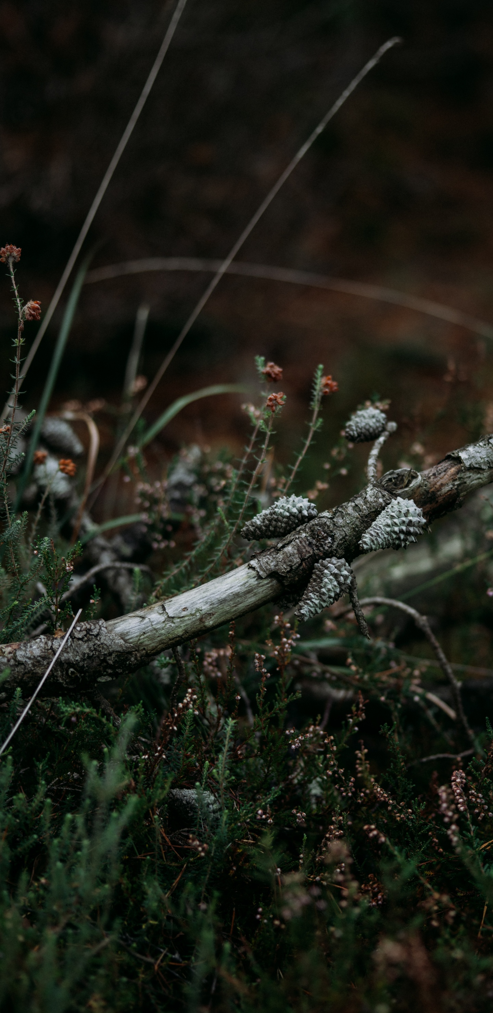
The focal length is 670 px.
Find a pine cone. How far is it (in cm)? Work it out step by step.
Location: (280, 518)
Endpoints: (241, 534), (314, 503)
Size in pixels = sqrt((314 - 241)^2 + (534 - 503)^2) = 79 px
True size ≈ 4.5 cm
Depth = focal length * true size / size in pixels = 670 * 4.5 / 79 = 38.2 cm
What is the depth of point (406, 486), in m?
0.396
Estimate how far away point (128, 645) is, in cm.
36.5
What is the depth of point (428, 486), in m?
0.390
